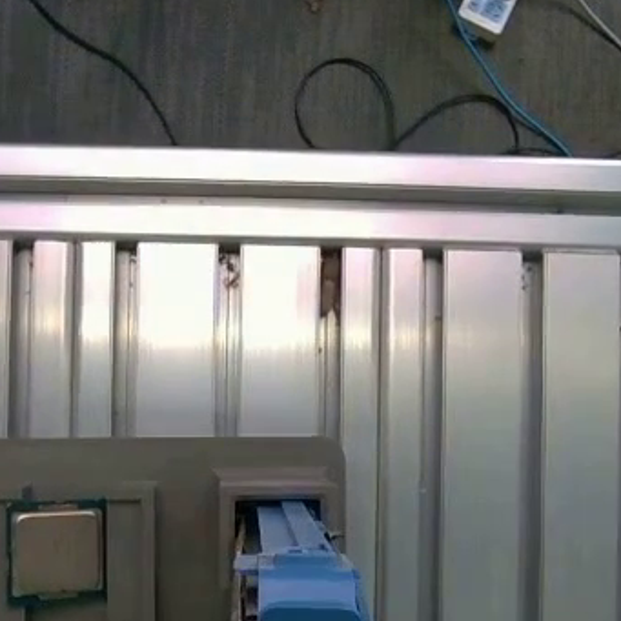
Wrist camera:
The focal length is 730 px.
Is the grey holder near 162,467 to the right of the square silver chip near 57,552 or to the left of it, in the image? right
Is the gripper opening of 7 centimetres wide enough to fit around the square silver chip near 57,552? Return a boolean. True
